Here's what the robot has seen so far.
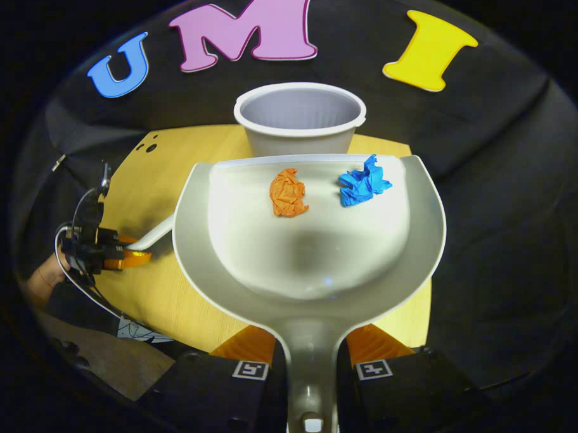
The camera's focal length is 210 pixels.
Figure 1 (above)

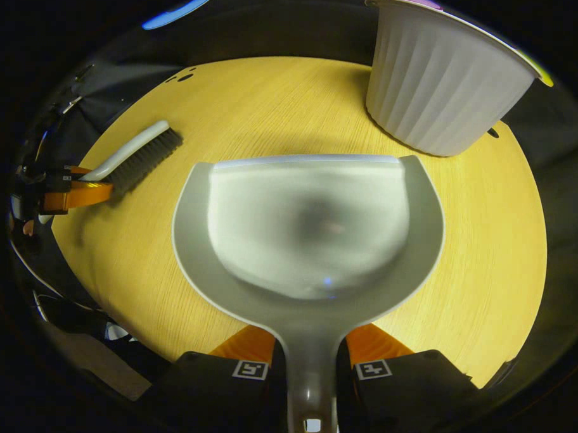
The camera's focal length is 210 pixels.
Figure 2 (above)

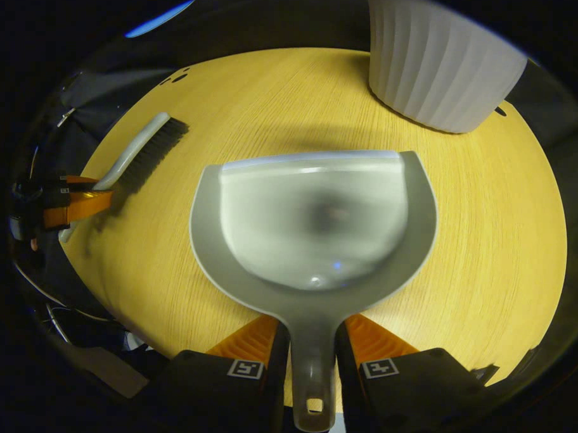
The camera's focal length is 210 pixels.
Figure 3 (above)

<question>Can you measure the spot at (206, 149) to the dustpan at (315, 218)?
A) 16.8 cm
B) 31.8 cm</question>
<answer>A) 16.8 cm</answer>
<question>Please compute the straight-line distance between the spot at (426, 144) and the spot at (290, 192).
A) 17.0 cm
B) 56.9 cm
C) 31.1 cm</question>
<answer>A) 17.0 cm</answer>
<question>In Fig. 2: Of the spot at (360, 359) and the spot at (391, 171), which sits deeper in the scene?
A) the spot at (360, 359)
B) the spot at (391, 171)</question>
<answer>B) the spot at (391, 171)</answer>
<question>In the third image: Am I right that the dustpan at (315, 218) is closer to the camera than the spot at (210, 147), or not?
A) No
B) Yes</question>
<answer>B) Yes</answer>
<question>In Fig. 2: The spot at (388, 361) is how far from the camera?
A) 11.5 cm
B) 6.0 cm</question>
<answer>B) 6.0 cm</answer>
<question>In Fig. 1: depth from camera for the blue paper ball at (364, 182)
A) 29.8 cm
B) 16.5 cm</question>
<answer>B) 16.5 cm</answer>
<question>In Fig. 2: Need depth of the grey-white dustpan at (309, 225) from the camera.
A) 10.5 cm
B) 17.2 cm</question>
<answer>B) 17.2 cm</answer>
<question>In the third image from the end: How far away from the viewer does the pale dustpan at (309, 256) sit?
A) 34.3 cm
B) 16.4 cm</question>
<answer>B) 16.4 cm</answer>
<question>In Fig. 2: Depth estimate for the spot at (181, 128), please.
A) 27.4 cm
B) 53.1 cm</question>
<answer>A) 27.4 cm</answer>
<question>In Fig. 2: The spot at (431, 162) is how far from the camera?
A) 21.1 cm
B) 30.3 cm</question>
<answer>A) 21.1 cm</answer>
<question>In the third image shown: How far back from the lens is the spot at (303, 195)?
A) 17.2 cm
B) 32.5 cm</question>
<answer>A) 17.2 cm</answer>
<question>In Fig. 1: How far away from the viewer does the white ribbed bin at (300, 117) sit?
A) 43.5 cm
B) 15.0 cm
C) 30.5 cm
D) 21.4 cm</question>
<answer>A) 43.5 cm</answer>
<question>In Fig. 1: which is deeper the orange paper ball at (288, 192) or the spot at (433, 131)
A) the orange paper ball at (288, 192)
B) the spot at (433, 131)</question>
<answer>B) the spot at (433, 131)</answer>
